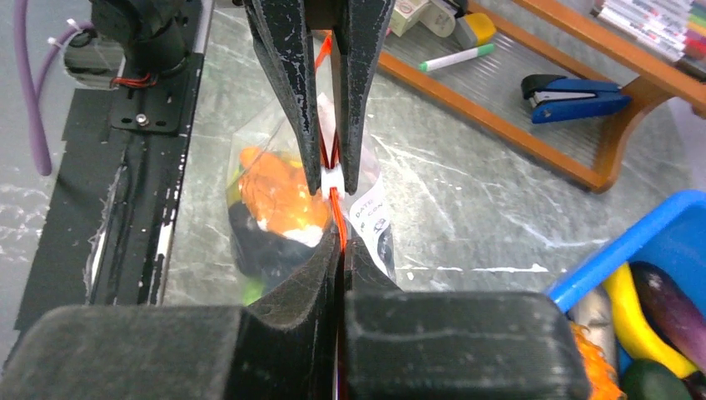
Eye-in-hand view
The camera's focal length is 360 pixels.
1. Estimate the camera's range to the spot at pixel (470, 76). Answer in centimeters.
Around 50.3 cm
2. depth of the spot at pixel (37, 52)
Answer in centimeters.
Around 40.6 cm
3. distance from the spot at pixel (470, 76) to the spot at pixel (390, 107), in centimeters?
Around 13.0 cm
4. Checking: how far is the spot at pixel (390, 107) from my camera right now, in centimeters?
Around 47.3 cm
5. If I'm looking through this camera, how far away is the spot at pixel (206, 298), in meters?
Around 0.360 m
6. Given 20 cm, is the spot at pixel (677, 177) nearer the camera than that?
No
